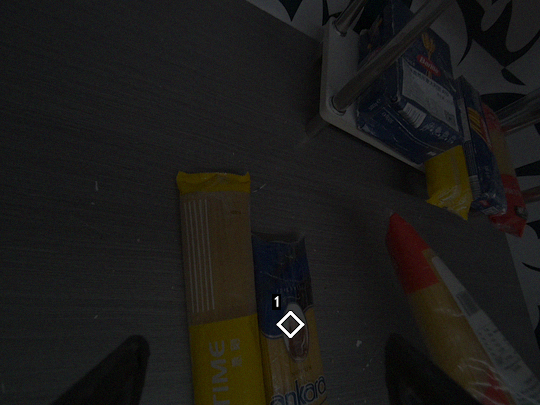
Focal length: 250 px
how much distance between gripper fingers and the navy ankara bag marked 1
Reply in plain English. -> The distance from the fingertips to the navy ankara bag marked 1 is 195mm.
